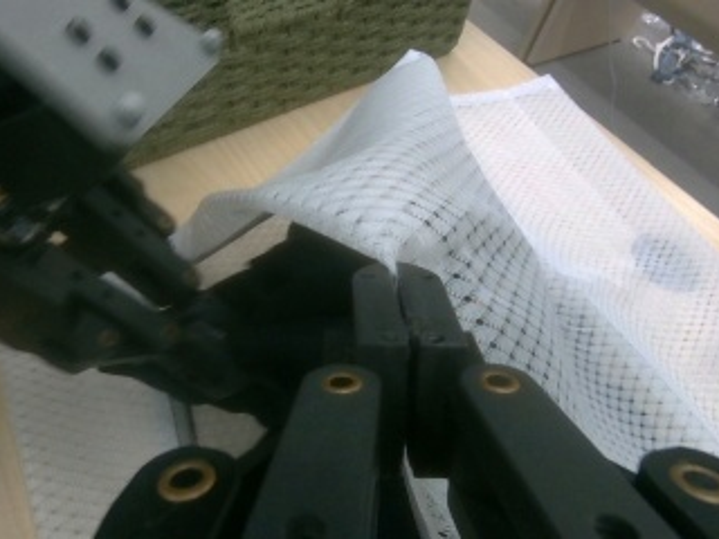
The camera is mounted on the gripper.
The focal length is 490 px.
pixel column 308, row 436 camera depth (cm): 6
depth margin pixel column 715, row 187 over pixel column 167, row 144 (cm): 66
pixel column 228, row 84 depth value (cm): 30
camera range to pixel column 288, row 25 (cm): 30
